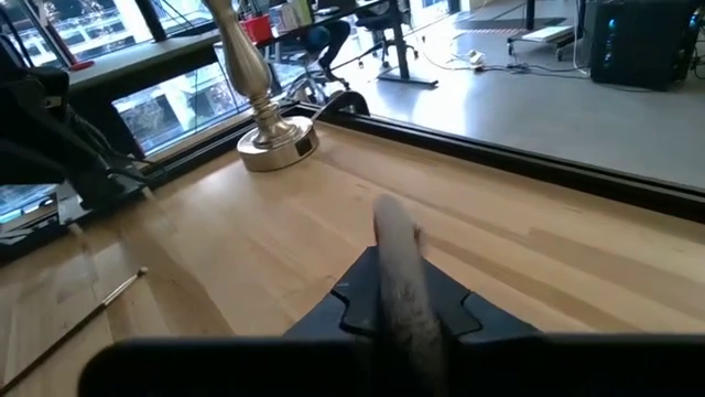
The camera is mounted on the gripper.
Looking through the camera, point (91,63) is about 1082 mm away.
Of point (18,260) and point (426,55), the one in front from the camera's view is point (18,260).
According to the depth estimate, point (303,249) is 375 mm from the camera.
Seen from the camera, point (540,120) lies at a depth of 2314 mm.
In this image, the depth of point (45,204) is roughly 605 mm.
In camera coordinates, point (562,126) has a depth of 2185 mm.
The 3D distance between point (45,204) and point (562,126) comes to 2426 mm.
